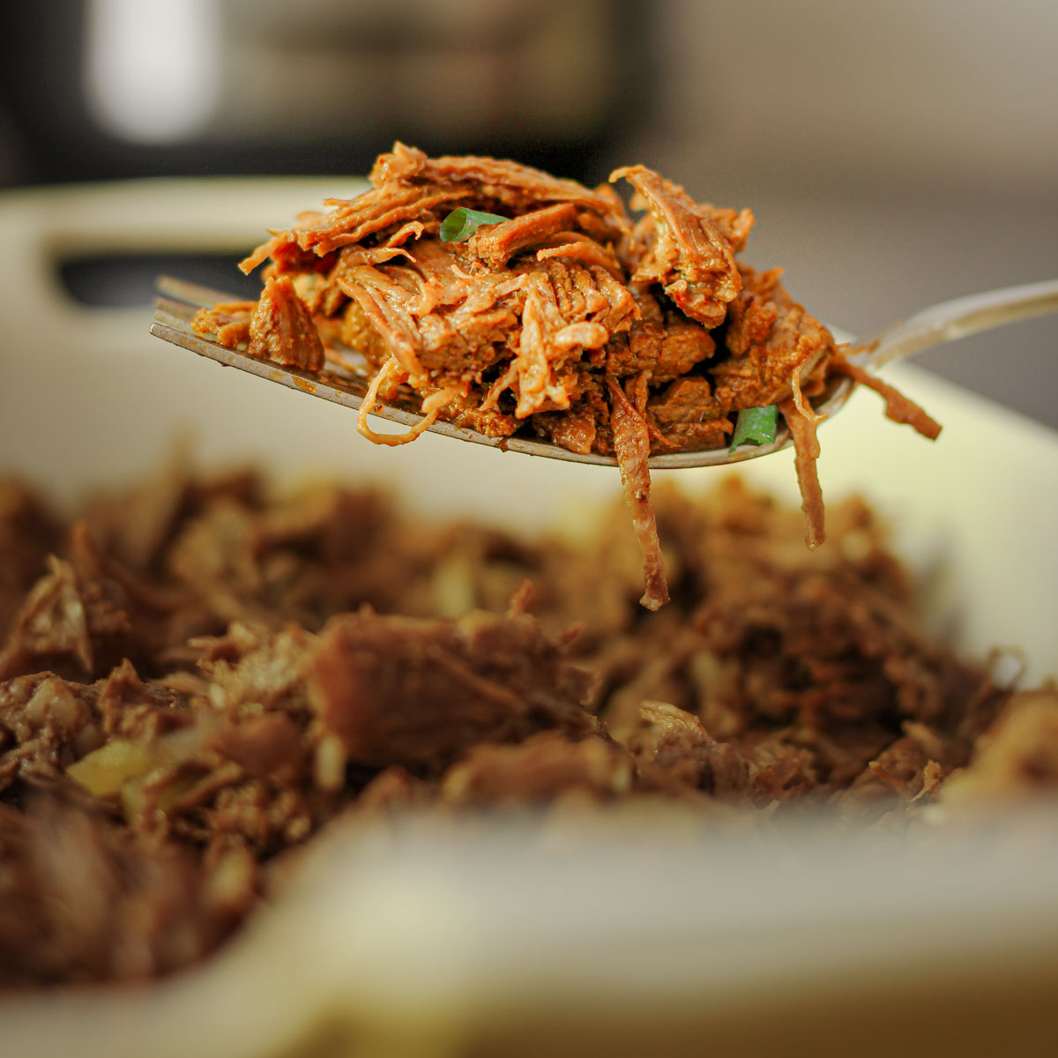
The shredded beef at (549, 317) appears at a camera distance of 6.8 in.
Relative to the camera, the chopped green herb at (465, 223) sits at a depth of 7.3 in.
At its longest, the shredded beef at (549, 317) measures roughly 3.4 in.
